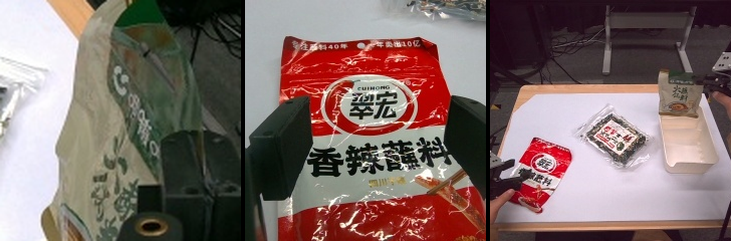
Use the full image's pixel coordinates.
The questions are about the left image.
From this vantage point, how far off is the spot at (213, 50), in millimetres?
1794 millimetres
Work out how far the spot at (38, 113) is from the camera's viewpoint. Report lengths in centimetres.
41.7 centimetres
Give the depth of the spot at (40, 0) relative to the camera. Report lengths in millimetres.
529 millimetres
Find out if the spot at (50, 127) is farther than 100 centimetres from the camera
no
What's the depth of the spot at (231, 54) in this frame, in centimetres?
182.2 centimetres
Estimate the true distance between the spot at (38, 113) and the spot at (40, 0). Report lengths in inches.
7.4 inches
